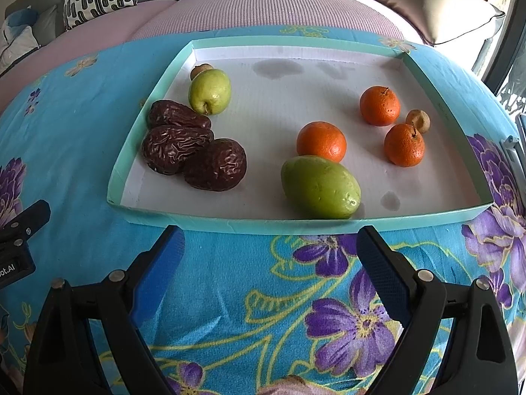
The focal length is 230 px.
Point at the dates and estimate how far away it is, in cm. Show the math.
Position in the image: (195, 151)
Edge pixels: (173, 174), (179, 125)
Span in pixels = sqrt((179 - 173)**2 + (174 - 125)**2) = 49 px
Actual span ~ 3.6 cm
Distance from the camera = focal length * actual span / span in pixels = 230 * 3.6 / 49 = 16.9 cm
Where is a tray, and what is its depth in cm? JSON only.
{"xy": [232, 220], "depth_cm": 11.9}
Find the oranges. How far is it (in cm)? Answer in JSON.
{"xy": [379, 106], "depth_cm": 17.9}
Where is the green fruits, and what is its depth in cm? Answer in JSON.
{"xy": [321, 186], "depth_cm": 12.5}
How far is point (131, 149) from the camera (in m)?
0.16
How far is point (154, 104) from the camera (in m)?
0.18
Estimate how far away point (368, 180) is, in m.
0.17
